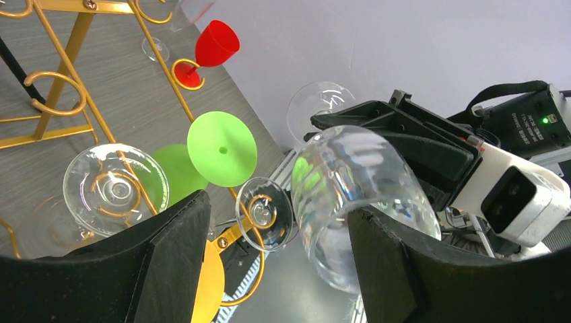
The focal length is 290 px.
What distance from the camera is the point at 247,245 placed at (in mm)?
688

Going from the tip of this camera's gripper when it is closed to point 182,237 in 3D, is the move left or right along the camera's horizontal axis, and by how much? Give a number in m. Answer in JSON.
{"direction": "left", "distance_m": 0.034}

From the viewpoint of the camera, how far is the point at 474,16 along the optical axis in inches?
24.71

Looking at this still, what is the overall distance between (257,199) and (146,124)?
16.94 inches

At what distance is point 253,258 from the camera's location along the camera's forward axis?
2.264 ft

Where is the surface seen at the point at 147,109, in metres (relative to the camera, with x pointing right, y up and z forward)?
(-0.298, 0.114, 0.627)

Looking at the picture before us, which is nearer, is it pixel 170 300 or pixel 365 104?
pixel 170 300

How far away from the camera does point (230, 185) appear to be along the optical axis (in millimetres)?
272

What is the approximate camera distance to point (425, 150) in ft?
0.73

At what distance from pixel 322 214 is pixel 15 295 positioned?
0.365ft

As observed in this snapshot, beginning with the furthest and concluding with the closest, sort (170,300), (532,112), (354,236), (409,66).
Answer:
1. (409,66)
2. (532,112)
3. (354,236)
4. (170,300)

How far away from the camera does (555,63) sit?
611 millimetres

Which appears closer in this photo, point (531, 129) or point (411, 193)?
point (411, 193)

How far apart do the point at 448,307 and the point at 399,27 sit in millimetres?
764

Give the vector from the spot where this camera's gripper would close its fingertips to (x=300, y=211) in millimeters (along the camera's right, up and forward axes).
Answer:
(11, -8, 7)

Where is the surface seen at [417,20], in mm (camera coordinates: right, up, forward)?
(309, 331, 673)

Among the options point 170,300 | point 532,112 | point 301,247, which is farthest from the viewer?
point 301,247

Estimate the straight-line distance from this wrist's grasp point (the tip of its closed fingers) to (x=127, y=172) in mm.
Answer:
131

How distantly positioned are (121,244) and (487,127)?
0.32m

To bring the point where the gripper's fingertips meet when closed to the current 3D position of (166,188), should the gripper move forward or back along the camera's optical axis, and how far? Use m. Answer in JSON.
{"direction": "forward", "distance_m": 0.078}

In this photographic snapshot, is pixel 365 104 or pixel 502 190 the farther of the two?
pixel 365 104

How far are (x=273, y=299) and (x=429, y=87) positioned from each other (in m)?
0.65

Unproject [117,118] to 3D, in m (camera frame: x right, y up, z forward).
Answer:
(-0.331, 0.087, 0.569)

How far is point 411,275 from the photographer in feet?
0.24

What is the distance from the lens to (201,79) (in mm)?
783

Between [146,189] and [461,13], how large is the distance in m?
0.73

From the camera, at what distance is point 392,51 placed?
0.72 metres
